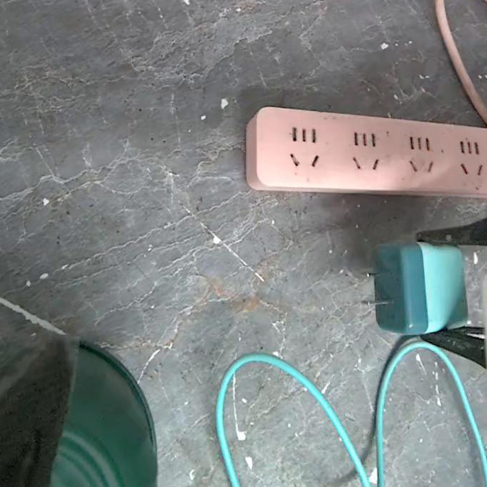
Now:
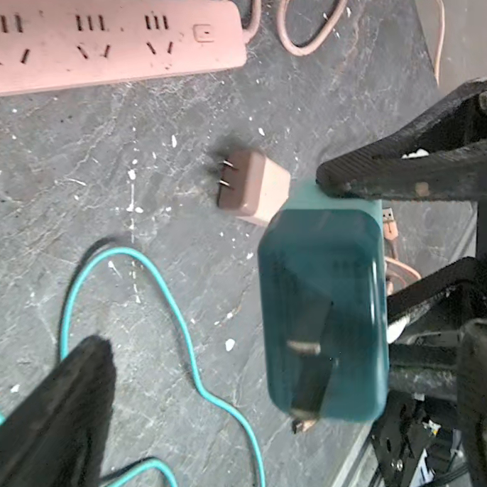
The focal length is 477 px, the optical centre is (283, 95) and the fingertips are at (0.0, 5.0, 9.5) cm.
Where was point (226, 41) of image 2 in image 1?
out of view
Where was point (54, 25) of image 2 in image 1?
[395, 143]
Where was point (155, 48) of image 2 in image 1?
[467, 170]
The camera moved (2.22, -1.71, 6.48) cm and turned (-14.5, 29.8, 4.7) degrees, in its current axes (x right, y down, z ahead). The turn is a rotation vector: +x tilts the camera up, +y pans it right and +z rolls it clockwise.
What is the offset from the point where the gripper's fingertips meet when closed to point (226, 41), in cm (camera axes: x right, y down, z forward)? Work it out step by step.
Same point in image 1: out of view, so can't triangulate
Depth by eye ≈ 32.5 cm
Right of the camera ≈ -3.9 cm
Down from the camera ≈ -3.4 cm
From the fingertips = (right, down, depth) - fingertips = (-3.9, -3.4, 32.5) - (0.0, 5.0, 9.5) = (-3.9, -8.4, 23.0) cm
Is that point where the fingertips would close? no
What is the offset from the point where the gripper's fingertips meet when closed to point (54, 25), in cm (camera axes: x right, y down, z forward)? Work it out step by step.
Same point in image 1: (395, 143)
Lens distortion: small
Without the rotation = (395, 143) rotated by (14.5, -29.8, -4.7) degrees = (138, 20)
Parallax in x = 138 - 54 = 84 px
Pixels from centre = 138 - 283 = -145 px
Depth = (focal length * move right - pixels from centre * move ahead) / parallax = (477 * 2.22 - (-145) * 6.48) / 84 = (1058.94 - (-939.6)) / 84 = 1998.54 / 84 = 23.8 cm
Right of the camera ≈ -11.5 cm
Down from the camera ≈ -3.2 cm
From the fingertips = (right, down, depth) - fingertips = (-11.5, -3.2, 23.8) - (0.0, 5.0, 9.5) = (-11.5, -8.2, 14.3) cm
Is that point where the fingertips would close? no
